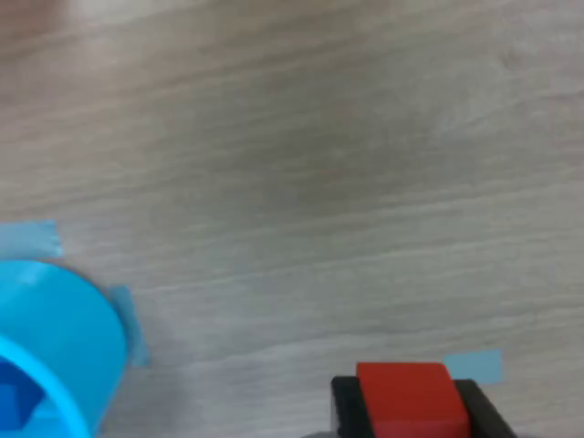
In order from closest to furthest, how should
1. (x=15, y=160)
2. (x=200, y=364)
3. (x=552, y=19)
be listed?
1. (x=552, y=19)
2. (x=15, y=160)
3. (x=200, y=364)

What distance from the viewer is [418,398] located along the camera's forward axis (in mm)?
148

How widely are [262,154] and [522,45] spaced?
11.2cm

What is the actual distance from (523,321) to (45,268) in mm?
219

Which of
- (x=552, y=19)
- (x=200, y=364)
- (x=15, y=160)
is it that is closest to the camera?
(x=552, y=19)

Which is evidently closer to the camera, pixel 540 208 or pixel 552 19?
pixel 552 19

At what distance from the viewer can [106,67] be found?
0.748ft

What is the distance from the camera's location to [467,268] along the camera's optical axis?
255 mm

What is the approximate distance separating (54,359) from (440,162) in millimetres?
170

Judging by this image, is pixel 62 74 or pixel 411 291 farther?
pixel 411 291

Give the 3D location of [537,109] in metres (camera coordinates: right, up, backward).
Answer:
(0.101, 0.046, -0.230)

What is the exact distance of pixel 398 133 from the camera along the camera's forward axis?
23.4 centimetres

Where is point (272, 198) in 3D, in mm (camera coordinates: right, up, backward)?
(-8, 10, -245)

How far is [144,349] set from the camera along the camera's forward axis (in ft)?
0.90

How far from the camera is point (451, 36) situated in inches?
8.71

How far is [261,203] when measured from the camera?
0.807 ft

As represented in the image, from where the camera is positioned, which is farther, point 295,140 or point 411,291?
point 411,291

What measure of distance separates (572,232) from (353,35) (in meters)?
0.13

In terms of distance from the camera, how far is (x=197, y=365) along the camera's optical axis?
0.903 ft

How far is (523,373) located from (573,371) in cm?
2.4

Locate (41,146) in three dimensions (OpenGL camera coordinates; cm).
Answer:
(-10.6, 3.2, -24.0)

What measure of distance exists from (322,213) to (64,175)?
0.11m

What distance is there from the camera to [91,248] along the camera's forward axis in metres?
0.26
